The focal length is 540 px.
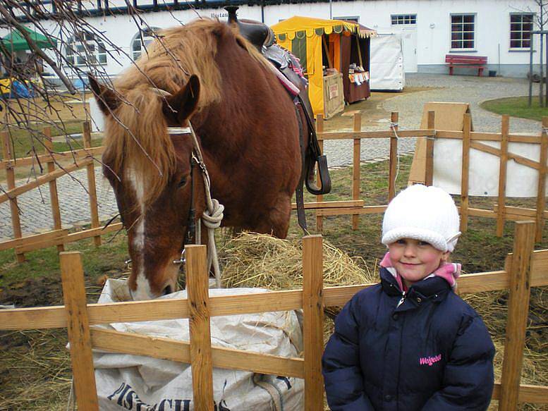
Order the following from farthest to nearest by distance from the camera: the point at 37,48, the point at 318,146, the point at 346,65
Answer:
the point at 346,65 > the point at 318,146 > the point at 37,48

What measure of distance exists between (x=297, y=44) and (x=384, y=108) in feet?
13.0

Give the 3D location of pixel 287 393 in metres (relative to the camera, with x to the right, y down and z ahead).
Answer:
(0.06, 0.79, 2.27)

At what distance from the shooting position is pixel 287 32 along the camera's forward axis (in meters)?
16.7

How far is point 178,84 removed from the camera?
115 inches

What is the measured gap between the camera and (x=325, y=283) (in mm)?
2846

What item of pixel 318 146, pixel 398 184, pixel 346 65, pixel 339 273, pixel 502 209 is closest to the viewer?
pixel 339 273

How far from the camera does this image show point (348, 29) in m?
17.3

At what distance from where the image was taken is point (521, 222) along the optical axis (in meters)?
2.17

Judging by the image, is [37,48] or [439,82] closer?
[37,48]

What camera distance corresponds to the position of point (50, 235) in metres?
6.02

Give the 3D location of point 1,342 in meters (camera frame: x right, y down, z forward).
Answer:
(-2.10, 1.05, 4.15)

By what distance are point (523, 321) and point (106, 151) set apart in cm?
205

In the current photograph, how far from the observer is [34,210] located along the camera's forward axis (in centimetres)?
802

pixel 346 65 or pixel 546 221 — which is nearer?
pixel 546 221

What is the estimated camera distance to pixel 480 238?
247 inches

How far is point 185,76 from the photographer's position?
9.75 feet

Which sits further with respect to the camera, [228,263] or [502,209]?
[502,209]

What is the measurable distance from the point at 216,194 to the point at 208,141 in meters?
0.37

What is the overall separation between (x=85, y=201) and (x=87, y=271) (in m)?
3.11

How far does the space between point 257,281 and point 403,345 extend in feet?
3.84

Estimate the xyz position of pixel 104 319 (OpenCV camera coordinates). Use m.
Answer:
(-0.64, 0.43, 2.04)

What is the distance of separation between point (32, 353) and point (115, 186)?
204 centimetres
